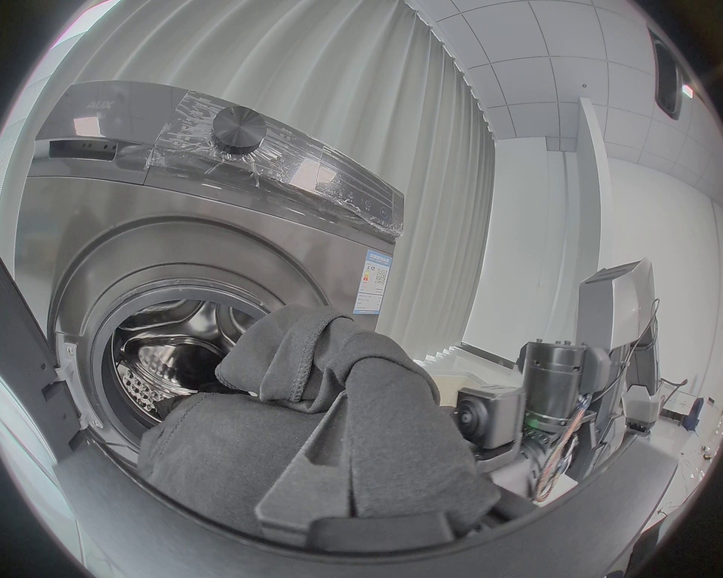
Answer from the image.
the point at (525,299) z-depth (metres)	1.81
shallower of the point at (247,177) and the point at (479,248)	point at (247,177)
the point at (259,301) depth estimate (metres)	0.23
the point at (475,204) or the point at (484,284) in front	point at (475,204)
viewer distance to the point at (513,192) (metres)	1.90
